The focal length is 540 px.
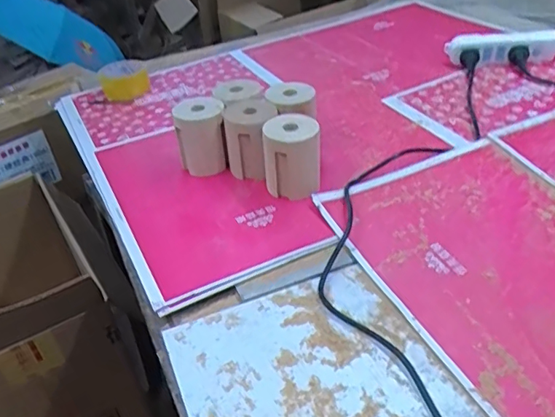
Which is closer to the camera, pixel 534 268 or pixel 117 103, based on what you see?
pixel 534 268

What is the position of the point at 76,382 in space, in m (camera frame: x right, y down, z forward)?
(-0.334, 0.288, 0.887)

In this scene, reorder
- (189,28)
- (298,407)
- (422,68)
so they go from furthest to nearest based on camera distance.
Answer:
(189,28) → (422,68) → (298,407)

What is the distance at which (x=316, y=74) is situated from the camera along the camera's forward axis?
3.633ft

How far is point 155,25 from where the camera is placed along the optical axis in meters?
2.702

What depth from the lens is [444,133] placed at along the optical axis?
0.891m

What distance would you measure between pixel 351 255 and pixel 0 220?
87.0 cm

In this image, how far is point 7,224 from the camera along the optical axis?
119.7 centimetres

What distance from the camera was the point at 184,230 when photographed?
2.421ft

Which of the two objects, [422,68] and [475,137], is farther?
[422,68]

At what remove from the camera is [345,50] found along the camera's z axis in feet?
3.955

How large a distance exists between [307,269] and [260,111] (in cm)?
26.0

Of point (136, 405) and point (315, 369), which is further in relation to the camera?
point (136, 405)

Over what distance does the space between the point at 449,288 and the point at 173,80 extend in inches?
29.80

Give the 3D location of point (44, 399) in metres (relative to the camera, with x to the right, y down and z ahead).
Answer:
(-0.377, 0.309, 0.867)

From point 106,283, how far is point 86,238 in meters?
0.115

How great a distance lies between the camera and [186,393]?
547mm

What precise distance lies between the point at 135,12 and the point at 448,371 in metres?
2.495

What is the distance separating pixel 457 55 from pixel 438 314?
0.636 m

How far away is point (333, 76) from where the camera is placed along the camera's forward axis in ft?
3.577

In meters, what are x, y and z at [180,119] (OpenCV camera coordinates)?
(-0.143, -0.131, 0.793)

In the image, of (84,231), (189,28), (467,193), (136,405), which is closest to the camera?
(467,193)

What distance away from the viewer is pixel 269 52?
4.083 ft
